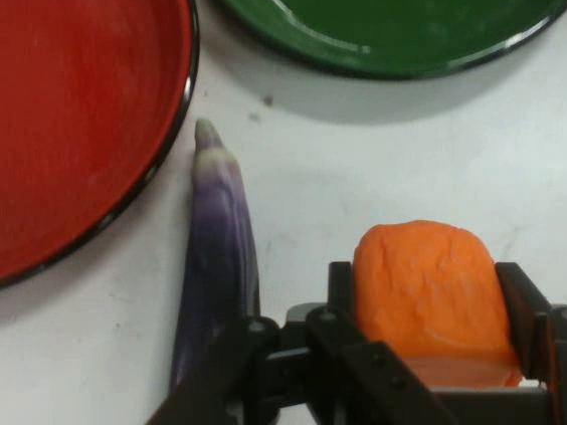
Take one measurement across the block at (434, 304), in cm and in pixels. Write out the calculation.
Actual size ≈ 3.9 cm
Endpoints: (355, 307), (503, 302)
Size in pixels = √((503 − 355)² + (307 − 302)²) = 148 px
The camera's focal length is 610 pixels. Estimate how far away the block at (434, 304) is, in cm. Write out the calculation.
Distance from the camera = focal length × actual size / size in pixels = 610 × 3.9 / 148 = 16.1 cm
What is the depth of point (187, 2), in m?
0.287
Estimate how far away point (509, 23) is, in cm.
30.5
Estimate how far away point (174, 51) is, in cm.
29.1
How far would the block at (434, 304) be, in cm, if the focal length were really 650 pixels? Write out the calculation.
Distance from the camera = focal length × actual size / size in pixels = 650 × 3.9 / 148 = 17.1 cm
